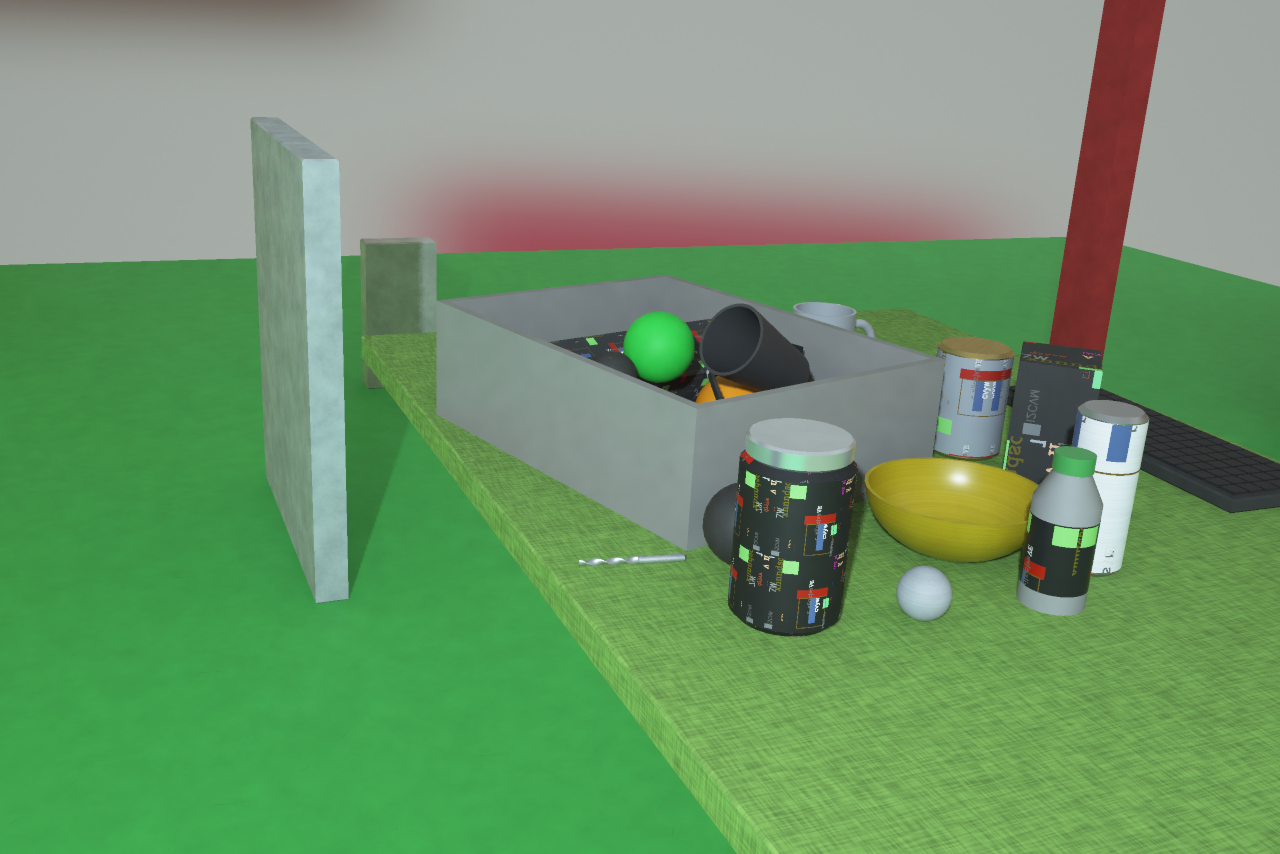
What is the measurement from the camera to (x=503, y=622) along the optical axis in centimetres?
237.6

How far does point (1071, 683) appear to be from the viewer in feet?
2.788

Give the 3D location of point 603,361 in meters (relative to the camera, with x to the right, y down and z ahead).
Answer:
(-0.033, -0.059, 1.149)

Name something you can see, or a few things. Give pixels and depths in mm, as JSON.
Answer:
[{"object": "ball", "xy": [659, 346], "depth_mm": 1157}]

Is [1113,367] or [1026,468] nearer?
[1026,468]

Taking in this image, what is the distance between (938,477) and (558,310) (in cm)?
46.0

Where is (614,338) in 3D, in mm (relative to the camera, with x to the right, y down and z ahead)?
(-25, -87, 1251)

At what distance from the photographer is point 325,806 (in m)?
1.818

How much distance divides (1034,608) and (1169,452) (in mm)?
408

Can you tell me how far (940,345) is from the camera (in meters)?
1.261

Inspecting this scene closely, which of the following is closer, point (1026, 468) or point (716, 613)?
point (716, 613)

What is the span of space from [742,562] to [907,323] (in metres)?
1.001

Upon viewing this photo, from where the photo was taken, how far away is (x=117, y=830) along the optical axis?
1743 mm

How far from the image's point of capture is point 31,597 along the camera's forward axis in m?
2.370

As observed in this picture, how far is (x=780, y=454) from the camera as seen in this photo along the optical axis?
2.788 feet

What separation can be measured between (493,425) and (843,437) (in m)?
0.448

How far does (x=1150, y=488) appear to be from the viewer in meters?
1.217

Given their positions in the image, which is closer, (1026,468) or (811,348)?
(1026,468)
